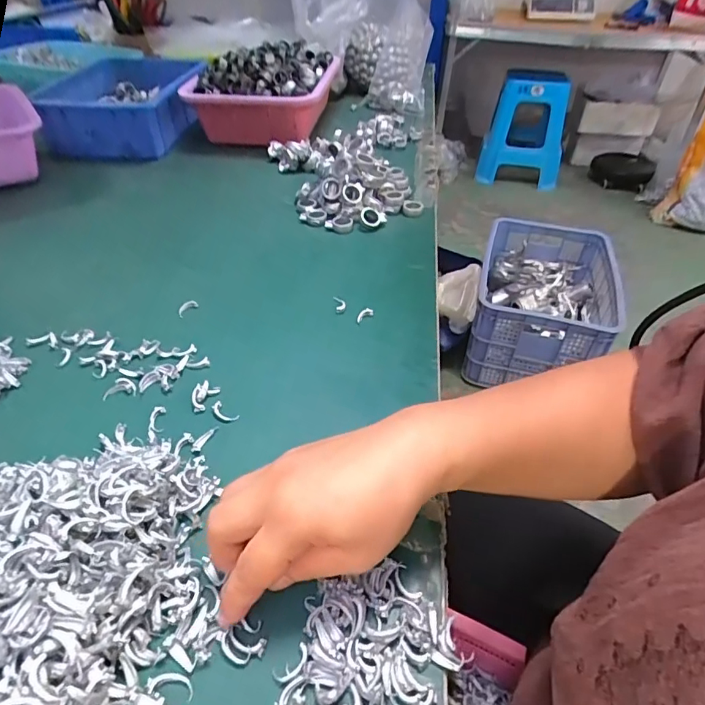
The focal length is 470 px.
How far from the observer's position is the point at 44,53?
35.65 inches

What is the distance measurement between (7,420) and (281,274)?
0.866 ft

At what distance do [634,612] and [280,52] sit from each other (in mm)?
830

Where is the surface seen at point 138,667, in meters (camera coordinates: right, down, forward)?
(-0.106, 0.157, 0.234)

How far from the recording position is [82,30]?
96.5 centimetres

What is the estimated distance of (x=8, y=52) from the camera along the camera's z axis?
88.5 centimetres

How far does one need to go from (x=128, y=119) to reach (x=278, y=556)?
0.683m

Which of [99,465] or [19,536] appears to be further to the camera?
[99,465]

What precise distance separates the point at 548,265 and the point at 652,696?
142.6 cm

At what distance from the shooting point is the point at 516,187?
238.9 cm

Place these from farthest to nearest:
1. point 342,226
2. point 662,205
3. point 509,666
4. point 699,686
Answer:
1. point 662,205
2. point 342,226
3. point 509,666
4. point 699,686

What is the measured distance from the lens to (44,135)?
0.704 metres

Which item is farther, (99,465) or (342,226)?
(342,226)

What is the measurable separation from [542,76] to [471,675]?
2585mm

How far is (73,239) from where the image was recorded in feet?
1.852

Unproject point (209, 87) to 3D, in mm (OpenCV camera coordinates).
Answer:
(-213, -393, 699)

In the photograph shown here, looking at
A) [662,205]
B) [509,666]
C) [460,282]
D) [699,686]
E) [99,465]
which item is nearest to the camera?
[699,686]

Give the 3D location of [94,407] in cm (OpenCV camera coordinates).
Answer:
(-19.9, 4.2, 36.2)

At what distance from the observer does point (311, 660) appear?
0.760ft

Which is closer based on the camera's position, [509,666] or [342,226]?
[509,666]

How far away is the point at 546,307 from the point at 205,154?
0.962m

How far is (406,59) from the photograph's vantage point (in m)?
0.837

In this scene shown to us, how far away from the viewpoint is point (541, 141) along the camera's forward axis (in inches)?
91.24
